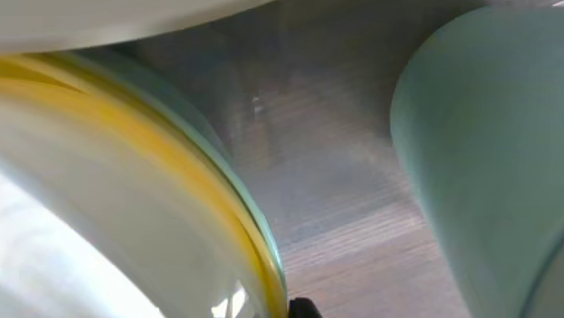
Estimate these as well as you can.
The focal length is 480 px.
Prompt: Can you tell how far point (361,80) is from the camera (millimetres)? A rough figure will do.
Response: 146

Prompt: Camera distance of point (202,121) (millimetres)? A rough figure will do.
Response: 143

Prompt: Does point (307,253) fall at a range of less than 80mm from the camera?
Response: No

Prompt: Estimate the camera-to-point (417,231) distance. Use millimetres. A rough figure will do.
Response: 176

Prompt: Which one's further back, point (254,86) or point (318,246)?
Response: point (318,246)

